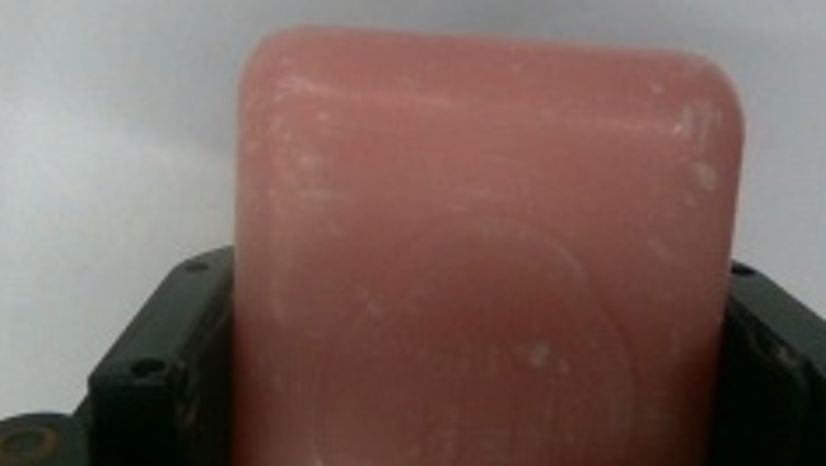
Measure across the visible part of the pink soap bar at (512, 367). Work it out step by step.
True span ≈ 4.3 cm
Edges: (236, 354), (712, 377)
Apparent span = sqrt((712 - 236)^2 + (377 - 354)^2) = 477 px
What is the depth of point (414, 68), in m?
0.062
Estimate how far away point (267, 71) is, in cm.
6.2
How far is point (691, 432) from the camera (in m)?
0.068
